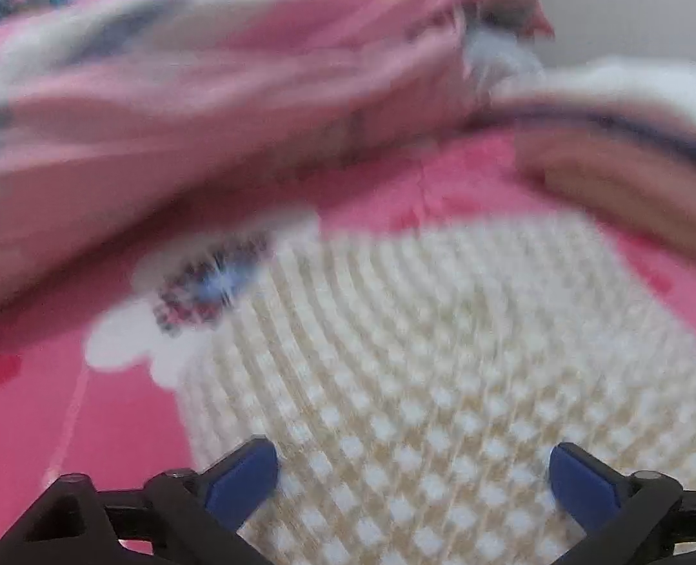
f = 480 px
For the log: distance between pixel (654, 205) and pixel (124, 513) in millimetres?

443 mm.

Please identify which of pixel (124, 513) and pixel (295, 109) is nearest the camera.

Pixel (124, 513).

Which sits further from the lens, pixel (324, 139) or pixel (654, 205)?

Pixel (324, 139).

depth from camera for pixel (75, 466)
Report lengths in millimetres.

243 mm.

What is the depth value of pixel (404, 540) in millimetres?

132 mm.

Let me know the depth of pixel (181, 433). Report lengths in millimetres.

258 mm.

